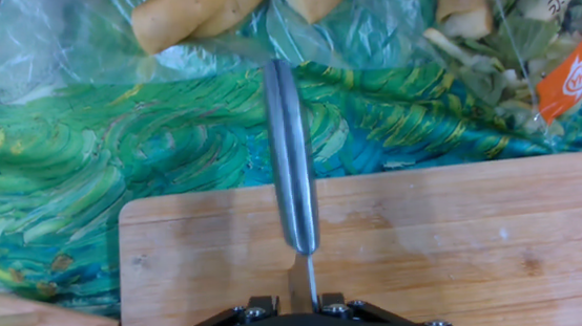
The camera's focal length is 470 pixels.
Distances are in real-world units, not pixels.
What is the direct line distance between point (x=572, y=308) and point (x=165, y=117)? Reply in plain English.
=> About 29.6cm, straight-line.
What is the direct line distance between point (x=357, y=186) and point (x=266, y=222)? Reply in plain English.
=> About 6.6cm, straight-line.
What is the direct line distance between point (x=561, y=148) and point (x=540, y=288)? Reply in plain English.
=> About 9.7cm, straight-line.
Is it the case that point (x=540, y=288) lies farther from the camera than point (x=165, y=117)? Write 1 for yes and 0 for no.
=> 0
